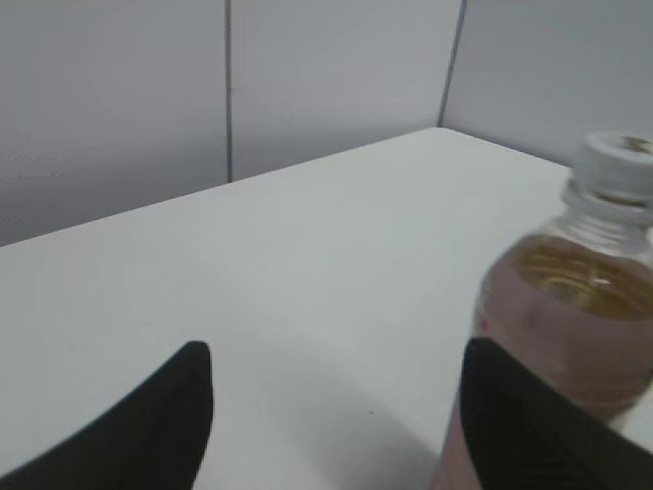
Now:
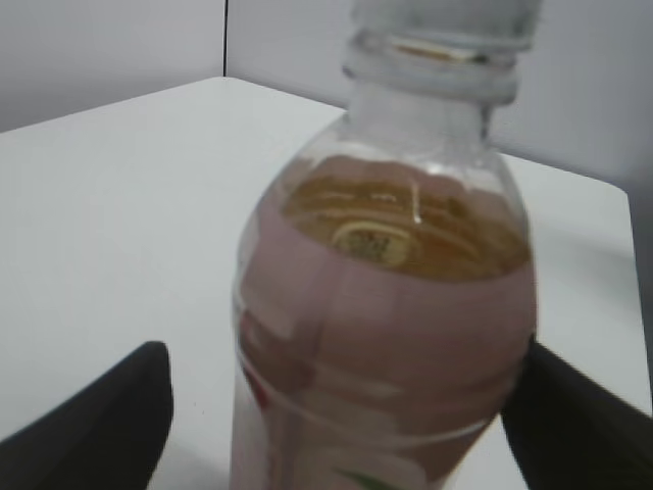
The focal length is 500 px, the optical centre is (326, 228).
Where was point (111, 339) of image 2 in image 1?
[351, 336]
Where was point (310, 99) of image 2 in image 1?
[518, 151]
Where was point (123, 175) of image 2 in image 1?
[357, 212]
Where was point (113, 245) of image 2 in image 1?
[350, 267]
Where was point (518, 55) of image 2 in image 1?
out of view
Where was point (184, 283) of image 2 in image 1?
[401, 304]
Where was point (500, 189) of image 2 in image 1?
out of view
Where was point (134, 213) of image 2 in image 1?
[364, 244]
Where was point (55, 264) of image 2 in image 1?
[312, 276]
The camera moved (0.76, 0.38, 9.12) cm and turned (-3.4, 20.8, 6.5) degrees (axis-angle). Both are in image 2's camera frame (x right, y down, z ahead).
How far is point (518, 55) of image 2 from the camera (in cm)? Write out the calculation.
Same point in image 1: out of view, so can't triangulate
Depth by eye ≈ 59.7 cm
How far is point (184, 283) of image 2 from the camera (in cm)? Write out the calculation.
Same point in image 1: (401, 304)
Lens distortion: small
Without the rotation = (401, 304) rotated by (3.4, -20.8, -6.5) degrees = (224, 276)
Parallax in x = 224 - 184 = 40 px
Pixels from centre = 224 - 326 = -102 px
Depth = (focal length × move right - pixels from centre × move ahead) / parallax = (500 × 0.76 - (-102) × 9.12) / 40 = (380 - (-930.24)) / 40 = 1310.24 / 40 = 32.8 cm
